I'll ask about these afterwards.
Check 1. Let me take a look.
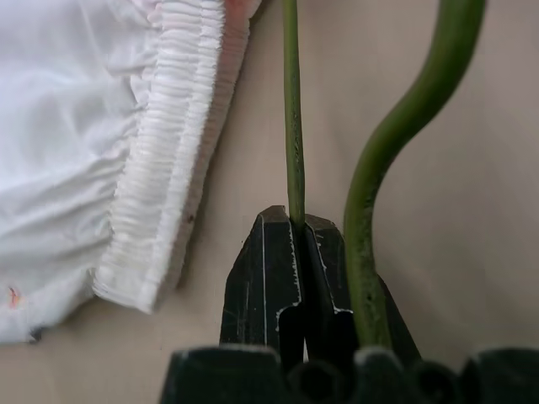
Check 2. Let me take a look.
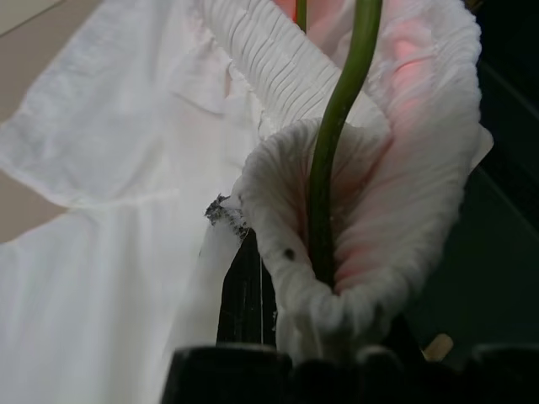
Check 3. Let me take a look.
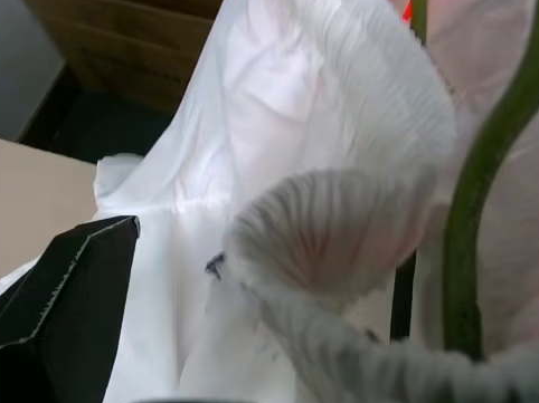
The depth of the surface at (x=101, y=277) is 76 millimetres.
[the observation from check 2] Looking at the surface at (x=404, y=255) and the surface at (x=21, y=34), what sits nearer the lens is the surface at (x=404, y=255).
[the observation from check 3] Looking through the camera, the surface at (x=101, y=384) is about 73 millimetres away.
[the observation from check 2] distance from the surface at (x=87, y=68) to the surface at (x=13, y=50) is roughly 95 millimetres
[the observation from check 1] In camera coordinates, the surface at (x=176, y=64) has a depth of 130 millimetres.
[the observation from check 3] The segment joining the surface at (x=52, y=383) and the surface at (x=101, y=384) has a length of 16 millimetres.
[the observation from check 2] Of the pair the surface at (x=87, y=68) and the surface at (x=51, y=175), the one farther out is the surface at (x=87, y=68).
